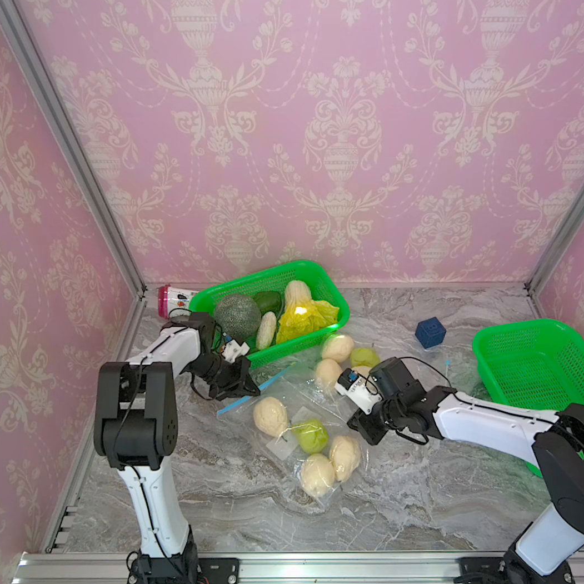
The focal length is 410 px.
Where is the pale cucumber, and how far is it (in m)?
(266, 329), 1.072 m
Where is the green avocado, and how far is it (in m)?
(273, 301), 1.116 m
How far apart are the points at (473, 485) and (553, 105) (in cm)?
80.9
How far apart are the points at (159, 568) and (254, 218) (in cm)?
79.1
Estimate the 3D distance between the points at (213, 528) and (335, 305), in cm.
57.8
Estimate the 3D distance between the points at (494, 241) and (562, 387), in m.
0.417
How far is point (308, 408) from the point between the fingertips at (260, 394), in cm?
11.3
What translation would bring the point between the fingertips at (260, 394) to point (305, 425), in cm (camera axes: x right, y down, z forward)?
10.3, 5.3, -7.6
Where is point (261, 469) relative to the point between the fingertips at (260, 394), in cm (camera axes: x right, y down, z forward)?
0.8, 15.3, -5.6
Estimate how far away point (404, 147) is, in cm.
92.9
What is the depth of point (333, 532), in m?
0.805
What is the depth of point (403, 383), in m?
0.725
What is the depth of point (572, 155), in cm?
94.1
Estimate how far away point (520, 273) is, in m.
1.233
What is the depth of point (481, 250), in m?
1.163
